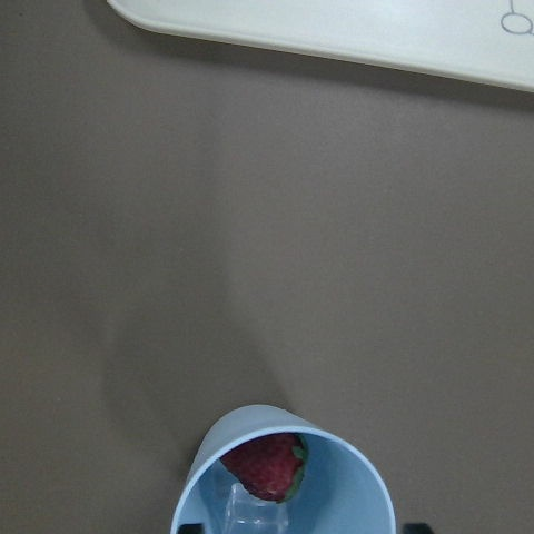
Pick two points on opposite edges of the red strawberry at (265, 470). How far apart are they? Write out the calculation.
True span ≈ 3.1 cm
Edge pixels: (241, 483), (306, 451)
Span in the image = √((306 − 241)² + (483 − 451)²) = 72 px
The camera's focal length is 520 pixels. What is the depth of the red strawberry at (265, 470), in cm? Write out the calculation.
Distance from the camera = focal length × true span ÷ span in the image = 520 × 3.1 ÷ 72 = 22.4 cm
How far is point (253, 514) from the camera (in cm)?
24.1
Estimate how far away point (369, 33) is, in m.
0.273
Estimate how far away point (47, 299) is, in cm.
24.2
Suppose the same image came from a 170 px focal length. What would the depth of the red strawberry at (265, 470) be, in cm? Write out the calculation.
Distance from the camera = focal length × true span ÷ span in the image = 170 × 3.1 ÷ 72 = 7.3 cm
